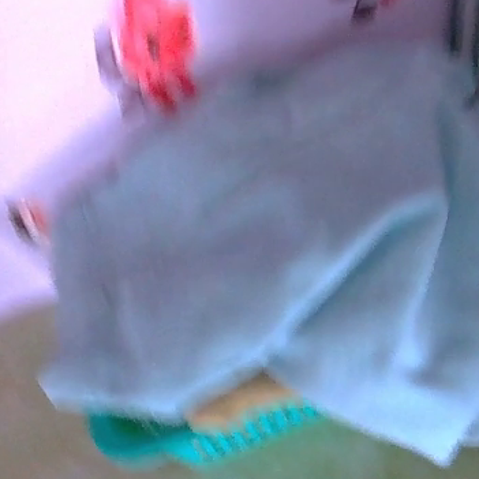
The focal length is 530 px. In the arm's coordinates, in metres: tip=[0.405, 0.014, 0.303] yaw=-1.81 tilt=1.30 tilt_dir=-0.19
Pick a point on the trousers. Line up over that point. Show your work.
Trousers: pixel (347, 229)
Going straight down, the gripper lands: below the image
Gap right in the image ≈ 0.033 m
Gap up in the image ≈ 0.170 m
Image right, in the arm's axes = (cos(yaw), sin(yaw)) = (cos(-1.81), sin(-1.81)) = (-0.237, -0.972)
Image up, in the arm's axes = (-sin(yaw), cos(yaw)) = (0.972, -0.237)
Move = gap right × image right + gap up × image up = 0.033 × (-0.237, -0.972) + 0.170 × (0.972, -0.237) = (0.157, -0.072) m
New position = tip + move = (0.405, 0.014) + (0.157, -0.072) = (0.562, -0.058) m
Distance to move = √(0.157² + (-0.072)²) = 0.173 m
Lined up before moving (within 0.02 m)? 0.173 ≥ 0.02, so no
